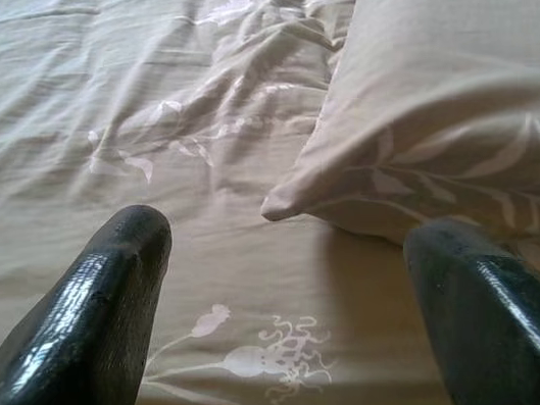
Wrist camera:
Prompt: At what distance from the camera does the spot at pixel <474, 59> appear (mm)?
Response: 261

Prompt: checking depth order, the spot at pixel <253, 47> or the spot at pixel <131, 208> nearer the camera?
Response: spot at pixel <131, 208>

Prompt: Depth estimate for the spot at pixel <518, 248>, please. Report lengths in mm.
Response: 274

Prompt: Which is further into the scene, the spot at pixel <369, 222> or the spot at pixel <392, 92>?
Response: spot at pixel <369, 222>

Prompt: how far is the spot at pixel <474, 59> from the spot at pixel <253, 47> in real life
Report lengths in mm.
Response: 262

